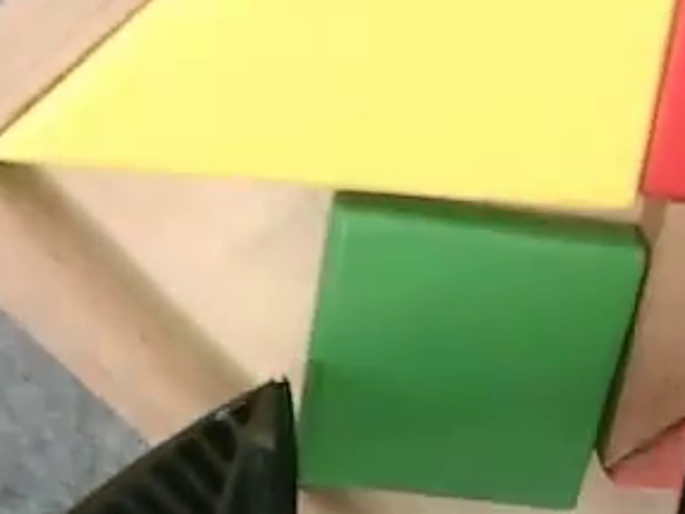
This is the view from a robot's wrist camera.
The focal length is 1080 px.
**Is the breadth of the green square smaller than 8 centimeters? (yes/no)**
yes

**the depth at the green square? No need to be exact.**
around 13 centimeters

